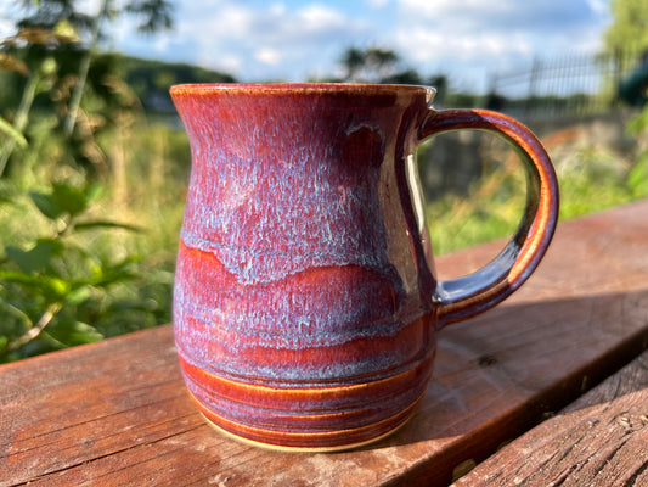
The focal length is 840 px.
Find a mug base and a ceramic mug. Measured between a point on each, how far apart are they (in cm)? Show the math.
Mug base: pixel (305, 449), depth ≈ 28.9 cm
Ceramic mug: pixel (324, 256), depth ≈ 27.0 cm
Offset across the image ≈ 6.7 cm
Depth offset = 28.9 - 27.0 = 1.9 cm
Straight-line distance = √(offset across the image² + depth offset²) = √(6.7² + 1.9²) = 7.0 cm
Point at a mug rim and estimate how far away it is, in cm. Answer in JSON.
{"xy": [298, 88], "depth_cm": 25.8}
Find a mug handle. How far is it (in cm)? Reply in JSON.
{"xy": [527, 233], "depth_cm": 31.3}
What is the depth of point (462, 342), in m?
0.381
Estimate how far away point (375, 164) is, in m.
0.277
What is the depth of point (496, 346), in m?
0.377
